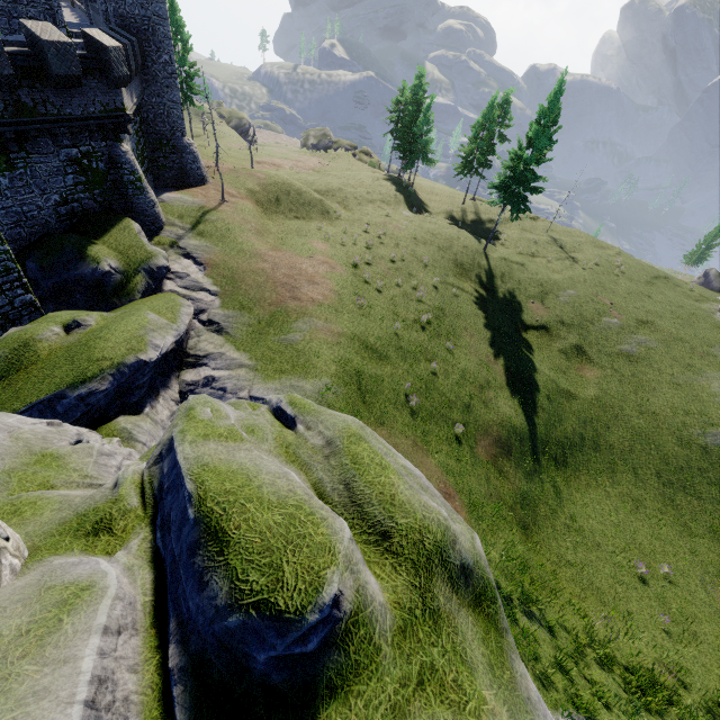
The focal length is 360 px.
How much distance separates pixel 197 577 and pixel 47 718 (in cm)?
102

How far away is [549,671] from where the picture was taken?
39.3 ft

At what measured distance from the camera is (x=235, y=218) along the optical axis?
28.3 m

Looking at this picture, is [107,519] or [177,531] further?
[107,519]

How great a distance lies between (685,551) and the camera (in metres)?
20.7

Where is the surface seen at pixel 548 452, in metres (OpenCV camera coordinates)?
(12.58, 6.20, 24.03)

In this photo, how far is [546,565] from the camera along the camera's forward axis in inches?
741

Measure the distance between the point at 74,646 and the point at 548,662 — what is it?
15.7 meters

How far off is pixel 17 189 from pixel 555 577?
33491 millimetres

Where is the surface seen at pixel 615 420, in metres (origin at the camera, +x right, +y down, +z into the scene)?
(18.91, 4.45, 26.59)

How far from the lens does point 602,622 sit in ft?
55.2

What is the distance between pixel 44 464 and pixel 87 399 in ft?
23.2

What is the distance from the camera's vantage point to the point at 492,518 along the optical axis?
60.1 feet

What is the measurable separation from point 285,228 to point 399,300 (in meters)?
12.2

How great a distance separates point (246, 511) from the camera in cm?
307

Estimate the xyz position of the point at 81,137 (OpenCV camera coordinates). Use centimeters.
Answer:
(-1548, -1235, 2002)

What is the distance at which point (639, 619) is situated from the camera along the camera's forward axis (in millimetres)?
17250

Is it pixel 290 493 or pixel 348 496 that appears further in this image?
pixel 348 496

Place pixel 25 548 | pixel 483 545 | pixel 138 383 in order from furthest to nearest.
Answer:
pixel 483 545, pixel 138 383, pixel 25 548

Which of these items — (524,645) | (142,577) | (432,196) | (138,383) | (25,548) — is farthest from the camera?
(432,196)

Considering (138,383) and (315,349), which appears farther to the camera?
(315,349)

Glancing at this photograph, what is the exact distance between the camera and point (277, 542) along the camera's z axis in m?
2.79

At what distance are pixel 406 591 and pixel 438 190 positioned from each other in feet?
200
